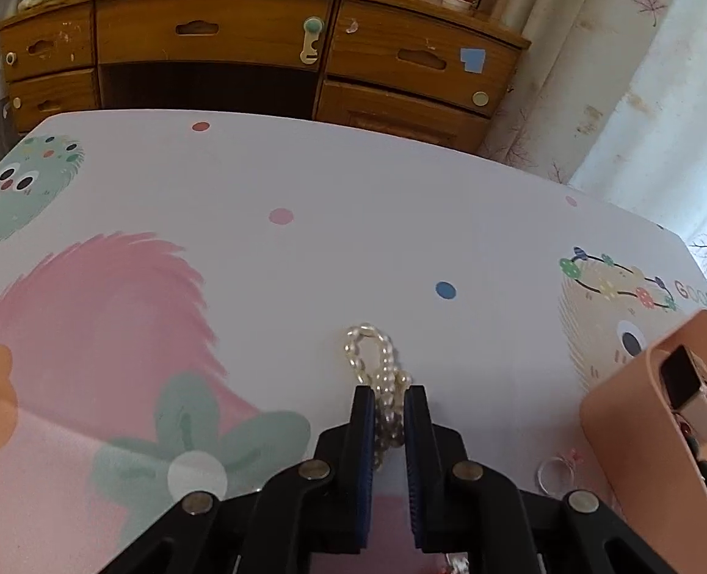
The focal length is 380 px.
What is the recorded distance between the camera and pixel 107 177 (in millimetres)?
185

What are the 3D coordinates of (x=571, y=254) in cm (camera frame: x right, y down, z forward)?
(14.4, -2.4, 22.0)

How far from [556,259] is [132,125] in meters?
0.308

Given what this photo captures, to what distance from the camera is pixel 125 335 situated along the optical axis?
130mm

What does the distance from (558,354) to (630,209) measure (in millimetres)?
337

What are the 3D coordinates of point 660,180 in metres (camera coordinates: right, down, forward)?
(0.364, -0.135, 0.325)

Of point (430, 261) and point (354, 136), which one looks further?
point (354, 136)

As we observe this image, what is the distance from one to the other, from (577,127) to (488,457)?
0.469 metres

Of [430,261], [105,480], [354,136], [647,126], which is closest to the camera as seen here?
[105,480]

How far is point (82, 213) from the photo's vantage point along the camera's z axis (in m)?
0.164

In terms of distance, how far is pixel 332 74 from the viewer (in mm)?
600

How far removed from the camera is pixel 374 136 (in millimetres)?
258

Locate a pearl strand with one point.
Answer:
(377,373)

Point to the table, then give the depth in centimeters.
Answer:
(323,232), 18.5 centimeters

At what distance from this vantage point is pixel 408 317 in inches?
6.36

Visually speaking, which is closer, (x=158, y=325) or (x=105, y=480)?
(x=105, y=480)

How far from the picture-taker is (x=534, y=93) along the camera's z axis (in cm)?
52.4

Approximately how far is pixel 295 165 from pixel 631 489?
247mm

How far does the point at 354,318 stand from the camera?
0.156m
